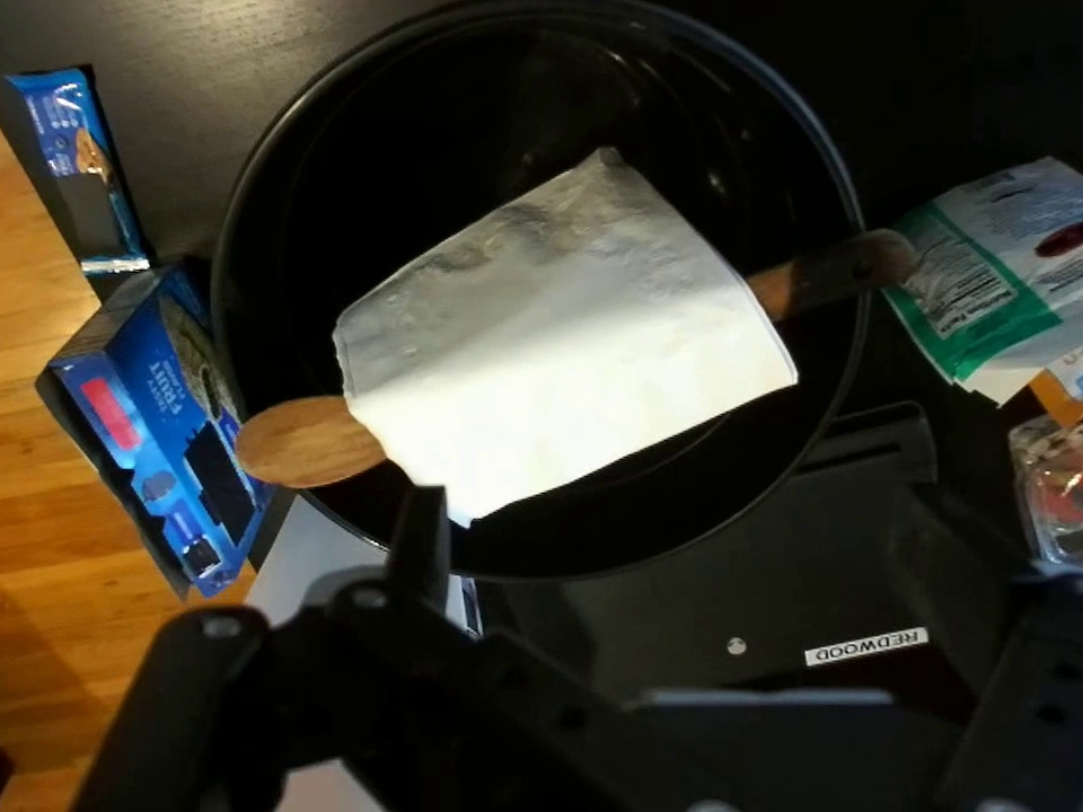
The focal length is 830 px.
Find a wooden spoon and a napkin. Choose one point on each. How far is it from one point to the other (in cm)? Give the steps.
Wooden spoon: at (309, 442), depth ≈ 36.9 cm
Napkin: at (564, 344), depth ≈ 32.6 cm
Difference in the image plane ≈ 11.8 cm
Depth difference = 36.9 - 32.6 = 4.3 cm
Total distance = √(difference in the image plane² + depth difference²) = √(11.8² + 4.3²) = 12.6 cm
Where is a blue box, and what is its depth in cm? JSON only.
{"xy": [155, 435], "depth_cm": 54.7}
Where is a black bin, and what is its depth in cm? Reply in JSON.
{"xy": [332, 197], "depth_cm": 41.3}
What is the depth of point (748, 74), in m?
0.292
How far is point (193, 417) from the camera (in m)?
0.595
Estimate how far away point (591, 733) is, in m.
0.083
